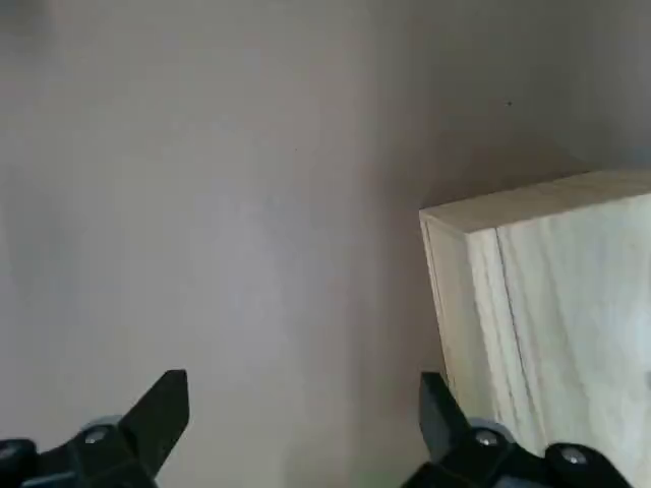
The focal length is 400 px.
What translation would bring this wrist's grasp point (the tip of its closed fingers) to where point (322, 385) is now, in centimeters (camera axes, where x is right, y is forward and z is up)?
(0.2, 45.9, -16.2)

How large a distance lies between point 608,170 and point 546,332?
30.8cm

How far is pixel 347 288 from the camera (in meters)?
0.585

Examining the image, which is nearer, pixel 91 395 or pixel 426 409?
pixel 426 409

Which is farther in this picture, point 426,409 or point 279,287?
point 279,287

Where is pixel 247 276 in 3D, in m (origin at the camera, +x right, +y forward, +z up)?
(-0.117, 0.584, -0.039)

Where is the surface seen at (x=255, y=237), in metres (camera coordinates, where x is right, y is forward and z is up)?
(-0.103, 0.573, 0.018)

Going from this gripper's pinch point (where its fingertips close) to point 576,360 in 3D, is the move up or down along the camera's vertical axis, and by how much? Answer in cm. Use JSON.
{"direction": "down", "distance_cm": 5.8}

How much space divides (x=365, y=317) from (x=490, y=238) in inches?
10.73

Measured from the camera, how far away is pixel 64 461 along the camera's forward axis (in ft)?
0.312

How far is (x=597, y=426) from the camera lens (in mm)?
405

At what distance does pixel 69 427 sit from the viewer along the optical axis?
635mm

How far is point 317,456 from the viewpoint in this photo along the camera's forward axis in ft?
2.097

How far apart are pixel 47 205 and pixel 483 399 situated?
63.6 cm

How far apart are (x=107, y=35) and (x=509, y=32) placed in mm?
534

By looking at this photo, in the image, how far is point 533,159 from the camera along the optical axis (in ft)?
1.787

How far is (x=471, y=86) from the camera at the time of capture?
52.9 centimetres

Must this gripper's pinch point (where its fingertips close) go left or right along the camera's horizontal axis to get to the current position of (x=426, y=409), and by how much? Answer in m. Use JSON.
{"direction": "right", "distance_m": 0.043}

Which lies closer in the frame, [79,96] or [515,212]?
[515,212]

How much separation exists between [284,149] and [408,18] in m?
0.236

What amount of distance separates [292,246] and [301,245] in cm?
1.3

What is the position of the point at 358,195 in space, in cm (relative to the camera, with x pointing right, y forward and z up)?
(4.4, 55.9, 7.6)

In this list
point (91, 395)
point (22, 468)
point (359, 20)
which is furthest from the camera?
point (91, 395)

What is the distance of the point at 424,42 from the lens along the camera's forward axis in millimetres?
519

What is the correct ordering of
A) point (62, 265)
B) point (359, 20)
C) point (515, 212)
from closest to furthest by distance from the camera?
1. point (515, 212)
2. point (359, 20)
3. point (62, 265)

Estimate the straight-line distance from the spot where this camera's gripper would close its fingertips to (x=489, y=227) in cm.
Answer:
27.7

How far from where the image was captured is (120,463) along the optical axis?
0.262ft
